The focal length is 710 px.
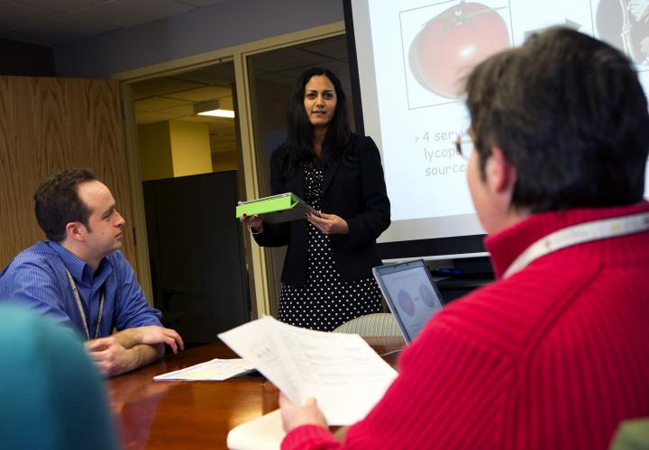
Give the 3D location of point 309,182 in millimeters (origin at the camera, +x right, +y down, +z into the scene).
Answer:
(-55, -160, 2633)

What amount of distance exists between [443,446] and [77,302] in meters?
1.62

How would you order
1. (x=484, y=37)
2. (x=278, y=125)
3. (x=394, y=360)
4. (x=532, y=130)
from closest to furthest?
(x=532, y=130), (x=394, y=360), (x=484, y=37), (x=278, y=125)

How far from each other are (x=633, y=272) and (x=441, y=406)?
0.22m

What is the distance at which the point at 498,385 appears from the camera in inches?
24.6

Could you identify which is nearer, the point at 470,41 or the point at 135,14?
the point at 470,41

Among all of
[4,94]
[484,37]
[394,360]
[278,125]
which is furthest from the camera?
[278,125]

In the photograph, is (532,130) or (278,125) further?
(278,125)

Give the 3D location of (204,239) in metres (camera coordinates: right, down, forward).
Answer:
(-1.10, 0.14, 6.44)

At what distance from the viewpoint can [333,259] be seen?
2516mm

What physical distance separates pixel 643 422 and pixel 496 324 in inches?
9.3

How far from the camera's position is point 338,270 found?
98.3 inches

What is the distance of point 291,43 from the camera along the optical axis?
4426mm

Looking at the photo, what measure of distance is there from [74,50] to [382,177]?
11.7ft

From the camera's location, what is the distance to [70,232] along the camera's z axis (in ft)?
7.14

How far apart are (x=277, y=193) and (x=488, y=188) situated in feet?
6.44

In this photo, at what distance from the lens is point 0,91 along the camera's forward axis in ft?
14.3

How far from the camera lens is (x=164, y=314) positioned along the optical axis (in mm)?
6031

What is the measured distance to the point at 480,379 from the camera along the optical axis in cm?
63

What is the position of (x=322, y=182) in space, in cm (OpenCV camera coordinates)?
(-1, -16, 260)

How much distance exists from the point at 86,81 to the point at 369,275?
3.09m

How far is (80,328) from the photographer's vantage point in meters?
2.04

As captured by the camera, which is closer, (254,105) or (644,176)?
(644,176)
